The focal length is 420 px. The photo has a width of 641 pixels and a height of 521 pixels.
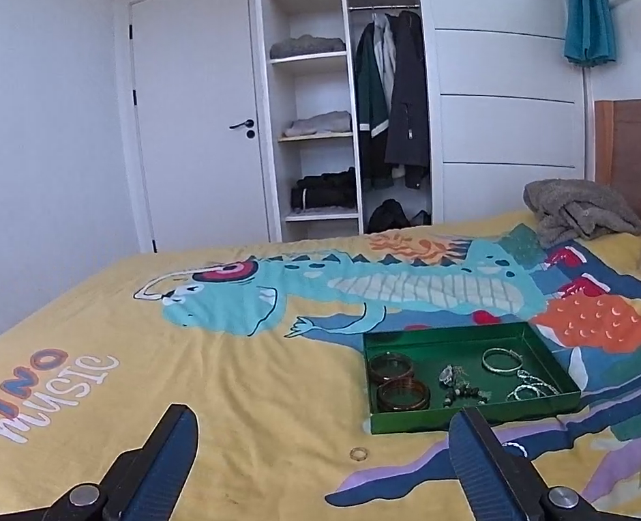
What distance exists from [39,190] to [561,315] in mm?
2288

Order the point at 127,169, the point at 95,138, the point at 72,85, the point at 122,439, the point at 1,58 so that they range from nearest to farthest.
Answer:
the point at 122,439, the point at 1,58, the point at 72,85, the point at 95,138, the point at 127,169

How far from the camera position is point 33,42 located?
5.391ft

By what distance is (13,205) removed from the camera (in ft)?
5.453

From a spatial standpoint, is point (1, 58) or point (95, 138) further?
point (95, 138)

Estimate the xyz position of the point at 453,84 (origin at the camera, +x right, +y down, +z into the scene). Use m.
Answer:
(0.559, -0.761, 1.626)

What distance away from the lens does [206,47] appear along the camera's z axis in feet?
7.453

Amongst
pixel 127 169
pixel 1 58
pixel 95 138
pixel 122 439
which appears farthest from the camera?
pixel 127 169

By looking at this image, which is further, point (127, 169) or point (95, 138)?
point (127, 169)

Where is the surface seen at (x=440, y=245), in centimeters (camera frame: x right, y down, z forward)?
(37.1, -5.0, 127.1)

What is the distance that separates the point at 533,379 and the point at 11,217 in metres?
2.174

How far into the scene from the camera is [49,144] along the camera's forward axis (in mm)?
1883

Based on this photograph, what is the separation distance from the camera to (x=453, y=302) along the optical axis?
0.823m

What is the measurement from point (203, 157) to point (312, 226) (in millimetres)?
897

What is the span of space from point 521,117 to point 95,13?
254.5 centimetres

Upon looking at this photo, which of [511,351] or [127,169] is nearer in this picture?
[511,351]

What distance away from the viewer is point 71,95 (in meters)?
2.014

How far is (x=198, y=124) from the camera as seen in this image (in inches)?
95.54

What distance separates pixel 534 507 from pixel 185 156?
2.687 meters

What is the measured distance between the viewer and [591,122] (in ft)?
4.978

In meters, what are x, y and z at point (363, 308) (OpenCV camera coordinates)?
(0.088, 0.098, 0.865)

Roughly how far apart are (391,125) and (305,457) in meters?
1.566

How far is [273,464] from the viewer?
467 millimetres
